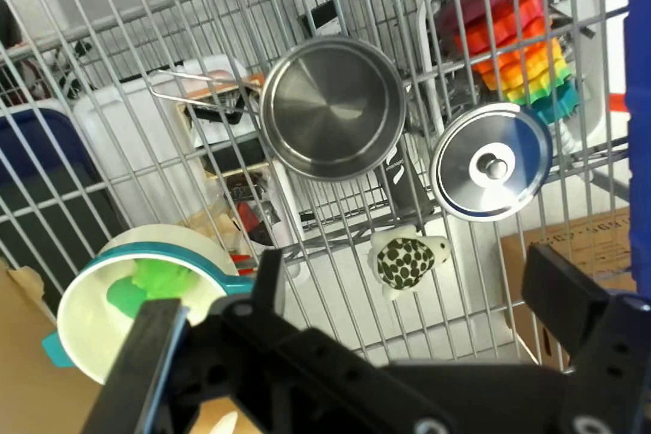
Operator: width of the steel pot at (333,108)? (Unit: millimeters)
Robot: 103 millimeters
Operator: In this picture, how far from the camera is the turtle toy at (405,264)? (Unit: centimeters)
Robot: 35.9 centimeters
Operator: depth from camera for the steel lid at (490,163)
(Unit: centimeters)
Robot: 35.1 centimeters
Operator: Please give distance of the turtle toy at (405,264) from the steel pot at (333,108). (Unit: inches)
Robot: 5.4 inches
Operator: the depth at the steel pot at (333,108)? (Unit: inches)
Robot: 12.6 inches
